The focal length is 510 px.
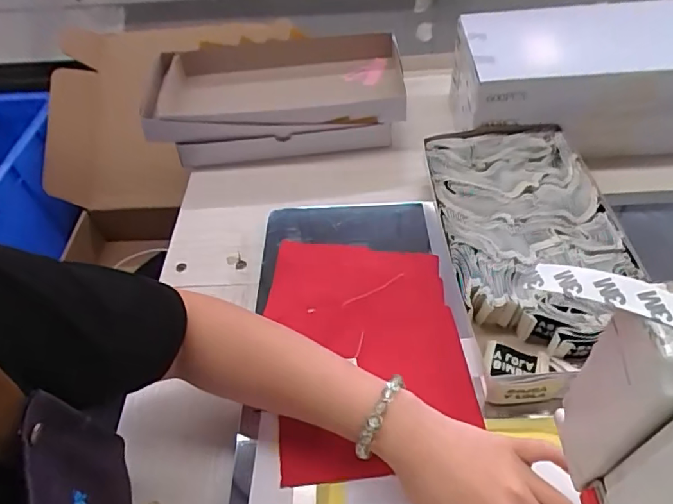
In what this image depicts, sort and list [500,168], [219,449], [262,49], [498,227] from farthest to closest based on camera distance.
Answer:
[262,49]
[500,168]
[498,227]
[219,449]

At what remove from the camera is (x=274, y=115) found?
2.003ft

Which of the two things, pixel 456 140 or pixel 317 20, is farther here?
pixel 317 20

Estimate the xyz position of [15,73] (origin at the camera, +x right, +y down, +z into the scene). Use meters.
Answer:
(-0.644, -0.358, 1.015)

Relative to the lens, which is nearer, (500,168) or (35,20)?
(500,168)

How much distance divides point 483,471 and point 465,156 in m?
0.36

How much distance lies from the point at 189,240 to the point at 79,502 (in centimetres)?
33.0

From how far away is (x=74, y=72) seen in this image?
2.885 feet

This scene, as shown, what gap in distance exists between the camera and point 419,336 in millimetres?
464

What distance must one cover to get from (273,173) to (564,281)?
1.580 ft

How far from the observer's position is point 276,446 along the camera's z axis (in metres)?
0.40

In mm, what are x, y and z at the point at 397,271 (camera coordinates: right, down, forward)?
(61, 20, 512)

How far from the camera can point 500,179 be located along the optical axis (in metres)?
0.54

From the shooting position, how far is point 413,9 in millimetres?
1014

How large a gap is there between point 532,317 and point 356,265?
0.593 ft

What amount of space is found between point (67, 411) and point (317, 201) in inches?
14.94

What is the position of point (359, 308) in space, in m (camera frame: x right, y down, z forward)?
(0.022, 0.053, 0.482)

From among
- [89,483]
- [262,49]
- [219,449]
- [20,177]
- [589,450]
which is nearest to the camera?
[589,450]

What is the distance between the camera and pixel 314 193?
2.027ft

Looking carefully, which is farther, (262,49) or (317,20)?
(317,20)

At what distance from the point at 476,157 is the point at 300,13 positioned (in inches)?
25.46

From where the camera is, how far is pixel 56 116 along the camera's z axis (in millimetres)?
920

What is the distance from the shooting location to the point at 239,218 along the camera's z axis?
1.981 ft
